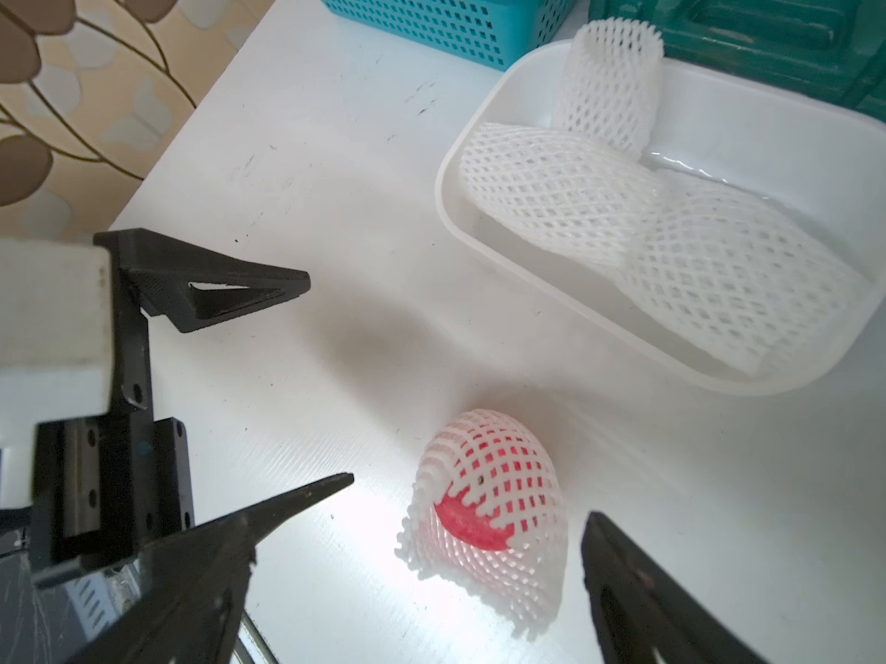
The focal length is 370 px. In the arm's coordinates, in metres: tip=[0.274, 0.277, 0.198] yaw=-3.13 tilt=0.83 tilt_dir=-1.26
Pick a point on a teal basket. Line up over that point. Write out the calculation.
Teal basket: at (488, 33)
Spot straight below the gripper: (479, 495)
Gap right in the picture ≈ 0.022 m
Gap up in the picture ≈ 0.333 m
Picture right, in the arm's axes = (cos(yaw), sin(yaw)) = (cos(-3.13), sin(-3.13)) = (-1.000, -0.012)
Picture up, in the arm's axes = (-sin(yaw), cos(yaw)) = (0.012, -1.000)
Move = gap right × picture right + gap up × picture up = 0.022 × (-1.000, -0.012) + 0.333 × (0.012, -1.000) = (-0.018, -0.333) m
Target = tip + move = (0.274, 0.277) + (-0.018, -0.333) = (0.256, -0.056) m
Length of the move = √((-0.018)² + (-0.333)²) = 0.333 m
Lined up already (within 0.02 m)? 0.333 ≥ 0.02, so no
